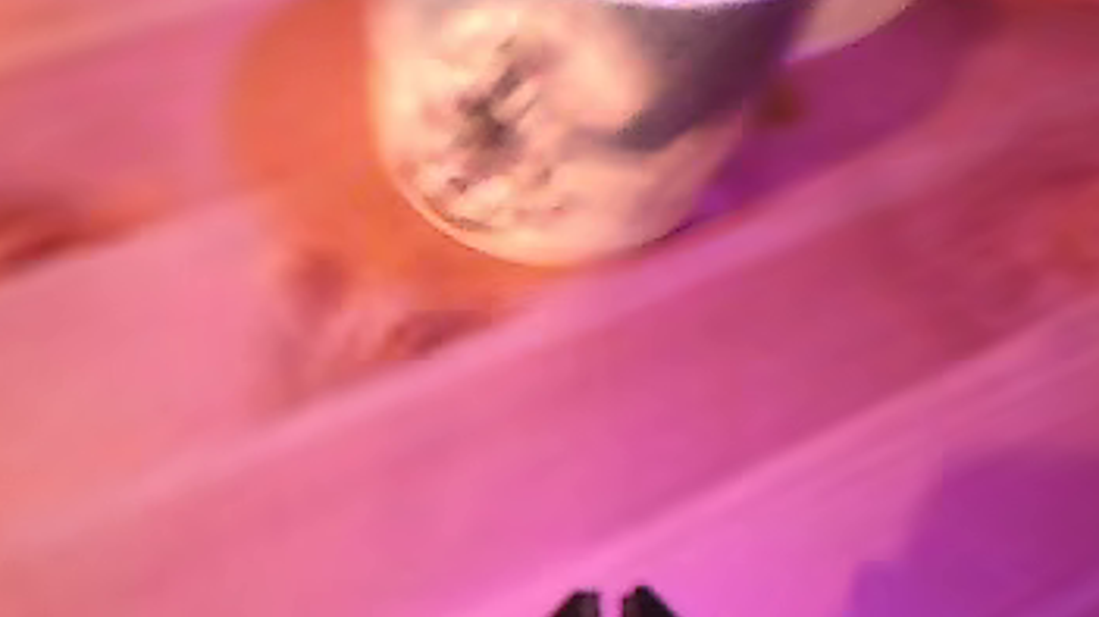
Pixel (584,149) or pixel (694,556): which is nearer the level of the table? Pixel (694,556)
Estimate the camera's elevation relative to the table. 22.6 centimetres
